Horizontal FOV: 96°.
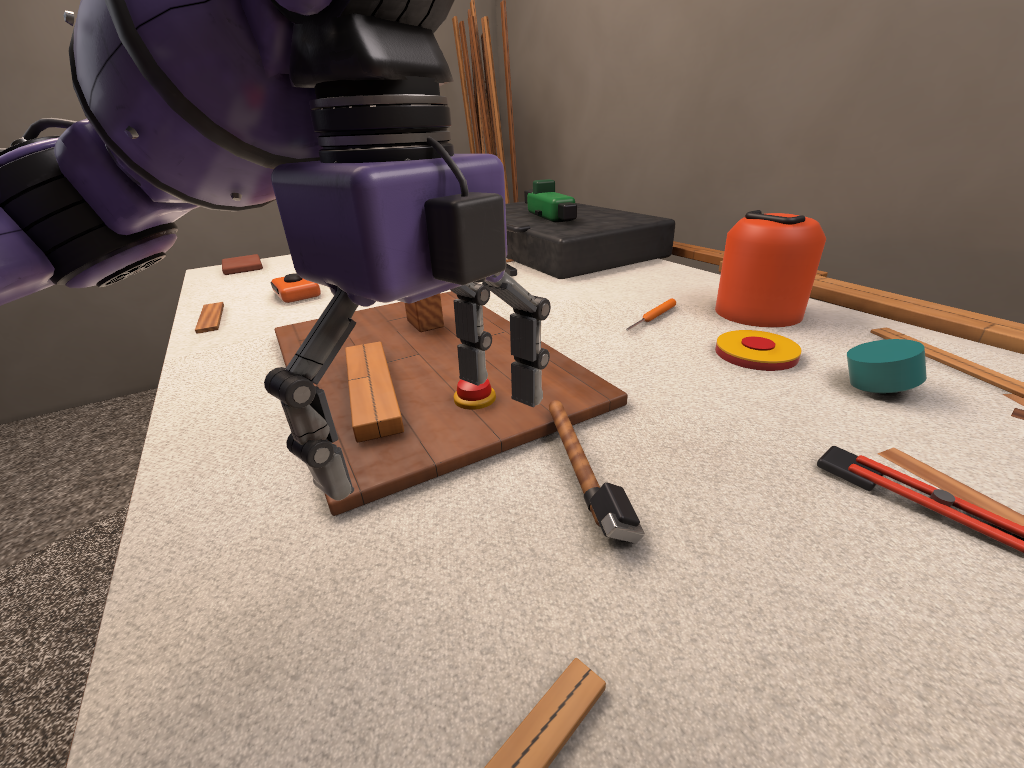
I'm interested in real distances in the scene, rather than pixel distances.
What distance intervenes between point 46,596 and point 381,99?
196.3 cm

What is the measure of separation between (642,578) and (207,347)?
1.071 metres

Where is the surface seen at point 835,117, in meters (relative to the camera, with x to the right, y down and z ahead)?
(0.943, -0.777, 1.347)

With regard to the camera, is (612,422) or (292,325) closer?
(612,422)

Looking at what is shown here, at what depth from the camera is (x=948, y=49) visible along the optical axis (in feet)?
3.640

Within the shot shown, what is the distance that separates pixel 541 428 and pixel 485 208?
0.512m

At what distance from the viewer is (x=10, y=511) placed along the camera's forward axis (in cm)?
173.4

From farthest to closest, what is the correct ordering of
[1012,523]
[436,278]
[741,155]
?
[741,155] > [1012,523] > [436,278]

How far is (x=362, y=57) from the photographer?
0.591 feet

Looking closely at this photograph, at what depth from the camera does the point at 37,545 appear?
5.176 feet

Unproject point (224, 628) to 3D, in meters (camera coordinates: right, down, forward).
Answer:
(-0.281, 0.239, 0.452)

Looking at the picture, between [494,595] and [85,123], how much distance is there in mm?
490

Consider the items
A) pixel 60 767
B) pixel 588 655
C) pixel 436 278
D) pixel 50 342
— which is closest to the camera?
pixel 436 278

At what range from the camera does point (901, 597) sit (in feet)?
1.469

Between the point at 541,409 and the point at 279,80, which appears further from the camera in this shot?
the point at 541,409

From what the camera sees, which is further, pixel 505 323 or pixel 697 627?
pixel 505 323

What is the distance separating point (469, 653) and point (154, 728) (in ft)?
0.850

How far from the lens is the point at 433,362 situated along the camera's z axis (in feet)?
2.938

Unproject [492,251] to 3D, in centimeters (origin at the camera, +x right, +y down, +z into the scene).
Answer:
(-0.9, -6.2, 21.5)

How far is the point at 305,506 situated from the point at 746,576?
1.716ft

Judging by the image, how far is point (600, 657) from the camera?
1.347ft

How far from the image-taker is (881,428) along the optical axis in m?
0.686

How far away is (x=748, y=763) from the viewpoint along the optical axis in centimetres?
33.9
